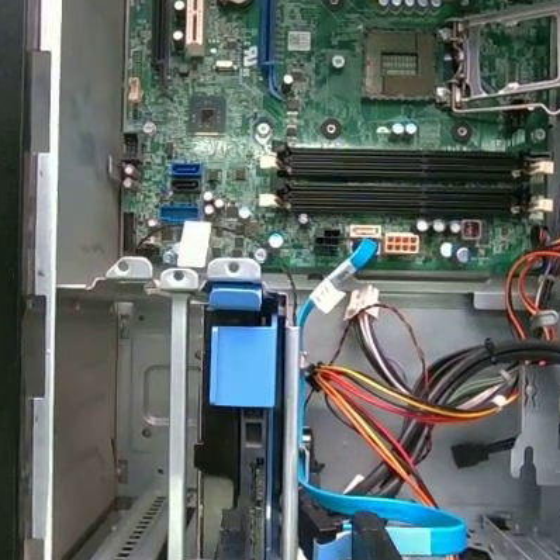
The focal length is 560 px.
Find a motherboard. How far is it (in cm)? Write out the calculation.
Pixel: (294, 124)
Endpoints: (125, 118), (549, 127)
Size in the image = √((549 - 125)² + (127 - 118)²) = 424 px
Real size ≈ 24.3 cm
Depth = focal length × real size / size in the image = 560 × 24.3 / 424 = 32.1 cm
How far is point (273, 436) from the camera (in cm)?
19.2
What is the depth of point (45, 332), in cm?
17.3
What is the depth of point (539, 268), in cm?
31.4
